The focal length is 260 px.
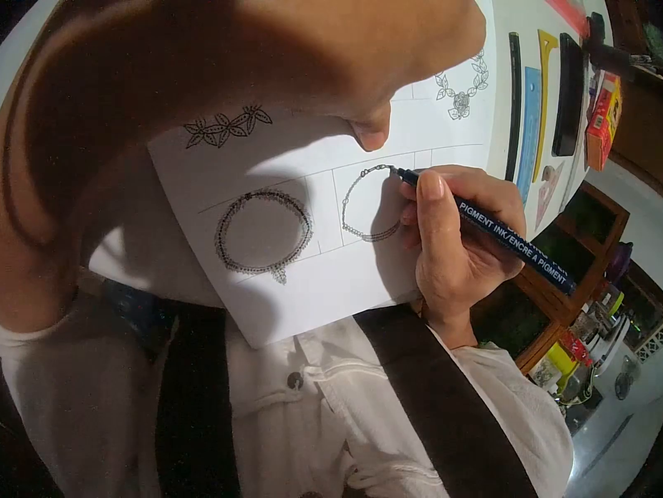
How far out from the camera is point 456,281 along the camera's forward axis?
145 millimetres

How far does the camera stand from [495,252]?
12.7 centimetres

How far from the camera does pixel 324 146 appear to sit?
0.129m

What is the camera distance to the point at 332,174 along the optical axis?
14.1cm

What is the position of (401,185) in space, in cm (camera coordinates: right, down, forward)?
(4.4, -4.0, 15.4)

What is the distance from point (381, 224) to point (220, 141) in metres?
0.116

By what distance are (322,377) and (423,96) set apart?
0.209 meters

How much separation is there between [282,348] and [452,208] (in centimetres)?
17.4

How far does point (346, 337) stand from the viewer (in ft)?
0.741

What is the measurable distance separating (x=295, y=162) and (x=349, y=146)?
0.032 m

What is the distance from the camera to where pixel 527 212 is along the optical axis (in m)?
0.249

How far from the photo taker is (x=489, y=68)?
12.1 centimetres

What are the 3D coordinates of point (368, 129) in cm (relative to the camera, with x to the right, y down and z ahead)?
(1.9, -6.2, 12.2)

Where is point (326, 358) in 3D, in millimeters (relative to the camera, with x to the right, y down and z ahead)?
(-4, 92, 200)

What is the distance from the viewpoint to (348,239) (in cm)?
17.2

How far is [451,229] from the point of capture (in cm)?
12.7
